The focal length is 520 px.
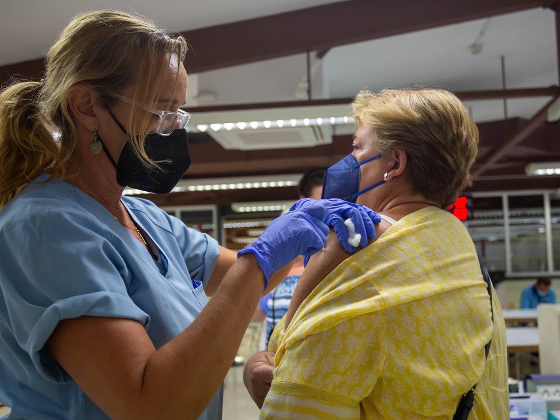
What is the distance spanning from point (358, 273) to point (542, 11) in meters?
5.08

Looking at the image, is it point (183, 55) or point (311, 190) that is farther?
point (311, 190)

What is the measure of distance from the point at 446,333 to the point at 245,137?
13.3ft

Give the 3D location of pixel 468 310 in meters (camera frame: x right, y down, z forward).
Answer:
(0.47, 0.25, 1.32)

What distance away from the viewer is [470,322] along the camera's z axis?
4.34ft

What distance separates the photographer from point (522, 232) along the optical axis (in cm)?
1269

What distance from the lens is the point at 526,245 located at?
12520 millimetres

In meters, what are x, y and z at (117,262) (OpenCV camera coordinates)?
(-0.39, 0.13, 1.24)

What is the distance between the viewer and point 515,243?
12.5 m

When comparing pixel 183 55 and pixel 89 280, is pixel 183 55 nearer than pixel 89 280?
No

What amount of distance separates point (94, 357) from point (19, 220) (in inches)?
13.7

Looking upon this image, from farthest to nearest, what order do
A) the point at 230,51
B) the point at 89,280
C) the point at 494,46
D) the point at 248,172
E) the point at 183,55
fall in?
the point at 248,172
the point at 494,46
the point at 230,51
the point at 183,55
the point at 89,280

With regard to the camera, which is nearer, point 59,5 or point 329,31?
point 59,5

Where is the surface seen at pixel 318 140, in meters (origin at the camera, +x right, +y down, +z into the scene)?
(0.39, -0.70, 5.25)

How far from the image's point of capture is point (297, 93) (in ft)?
20.1

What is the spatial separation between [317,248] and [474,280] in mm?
419

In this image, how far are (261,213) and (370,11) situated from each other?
889cm

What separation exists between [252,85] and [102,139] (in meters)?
4.95

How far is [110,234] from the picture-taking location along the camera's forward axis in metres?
1.27

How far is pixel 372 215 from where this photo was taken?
1.40 m

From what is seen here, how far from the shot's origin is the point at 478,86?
7.51 metres

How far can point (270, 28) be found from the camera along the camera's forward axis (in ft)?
13.8

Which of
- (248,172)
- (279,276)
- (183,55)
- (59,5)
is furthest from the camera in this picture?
(248,172)
